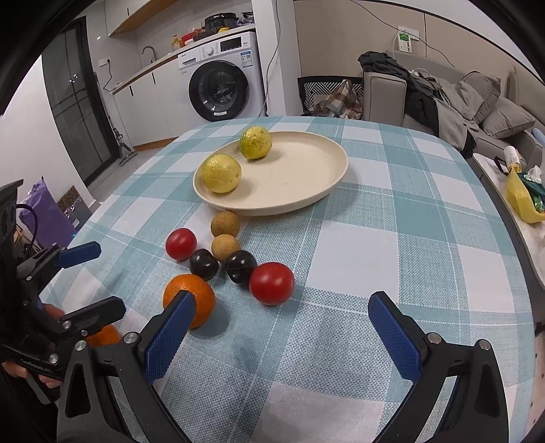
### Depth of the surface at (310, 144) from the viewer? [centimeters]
31.0 cm

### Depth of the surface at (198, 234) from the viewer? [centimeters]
21.9 cm

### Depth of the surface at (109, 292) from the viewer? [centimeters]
17.5 cm

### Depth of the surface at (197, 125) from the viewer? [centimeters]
152.4 cm

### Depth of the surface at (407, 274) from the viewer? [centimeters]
15.7 cm

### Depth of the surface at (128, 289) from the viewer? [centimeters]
17.6 cm

